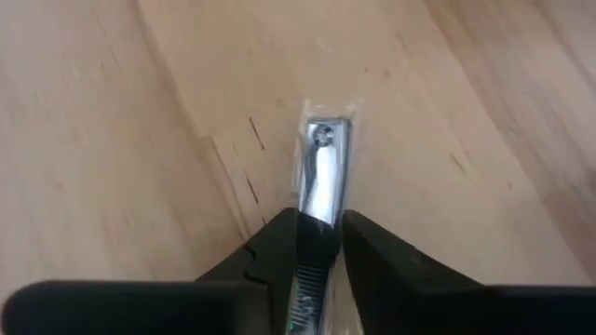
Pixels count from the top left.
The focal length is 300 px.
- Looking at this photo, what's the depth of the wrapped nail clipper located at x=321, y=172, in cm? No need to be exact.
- Looks like 10 centimetres.
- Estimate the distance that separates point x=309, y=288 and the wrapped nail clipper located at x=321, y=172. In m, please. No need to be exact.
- Just about 0.04 metres.
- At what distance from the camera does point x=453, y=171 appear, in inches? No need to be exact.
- Looks like 4 inches.
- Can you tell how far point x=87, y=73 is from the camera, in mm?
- 107 millimetres.
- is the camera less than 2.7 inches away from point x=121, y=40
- no
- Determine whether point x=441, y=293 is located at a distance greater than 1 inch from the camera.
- yes
